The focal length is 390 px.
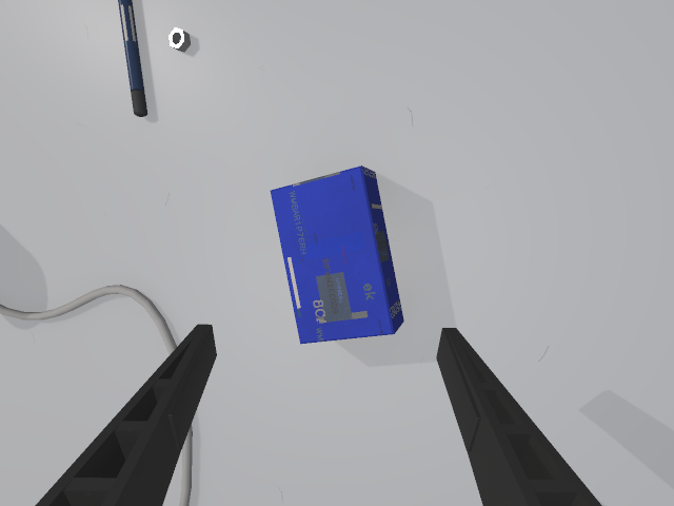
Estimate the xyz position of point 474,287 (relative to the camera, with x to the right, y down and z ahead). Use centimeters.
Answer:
(6.0, 1.5, 16.7)

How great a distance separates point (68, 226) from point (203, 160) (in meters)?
0.113

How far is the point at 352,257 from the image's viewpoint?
161mm

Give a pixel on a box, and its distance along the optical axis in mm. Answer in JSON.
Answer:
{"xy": [338, 257], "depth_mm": 163}

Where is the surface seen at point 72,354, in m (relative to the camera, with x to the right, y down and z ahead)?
(-0.177, 0.068, 0.259)

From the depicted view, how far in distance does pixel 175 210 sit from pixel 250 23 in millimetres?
106

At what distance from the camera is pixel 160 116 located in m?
0.218

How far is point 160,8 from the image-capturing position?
0.212 m

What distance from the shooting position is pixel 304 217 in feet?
0.547

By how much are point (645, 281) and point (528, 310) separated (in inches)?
1.65

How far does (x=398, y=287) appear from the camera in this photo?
179mm

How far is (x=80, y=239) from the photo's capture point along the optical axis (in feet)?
0.813

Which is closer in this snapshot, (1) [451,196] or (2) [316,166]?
(1) [451,196]

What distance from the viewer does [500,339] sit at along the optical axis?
165 millimetres

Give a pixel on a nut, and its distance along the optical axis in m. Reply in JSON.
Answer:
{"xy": [176, 38], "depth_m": 0.208}

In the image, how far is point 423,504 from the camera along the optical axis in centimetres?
18.3

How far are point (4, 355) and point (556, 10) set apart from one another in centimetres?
39.4

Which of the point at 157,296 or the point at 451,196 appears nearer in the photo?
the point at 451,196

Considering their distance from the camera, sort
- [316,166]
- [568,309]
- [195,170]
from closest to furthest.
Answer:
[568,309], [316,166], [195,170]
